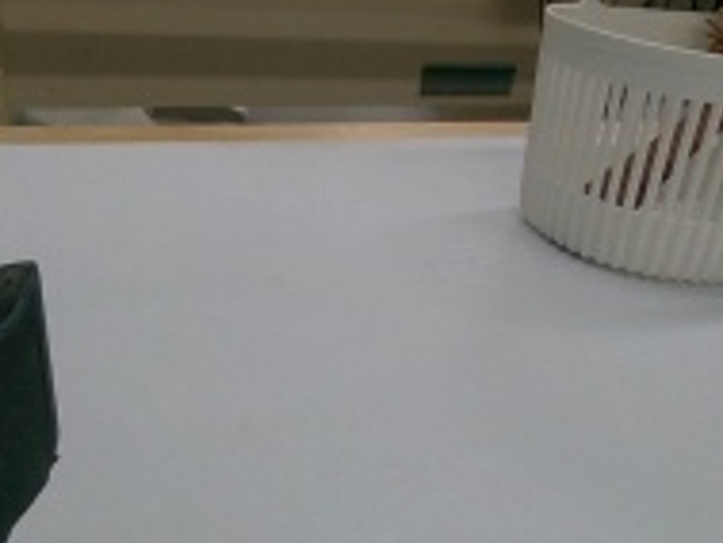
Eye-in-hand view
| farther one between the point at (x=170, y=521) and the point at (x=564, y=82) | The point at (x=564, y=82). |
| the point at (x=403, y=1) distance from lens | 156.5 centimetres. |
| the point at (x=300, y=143) camera distance | 48.7 centimetres. |
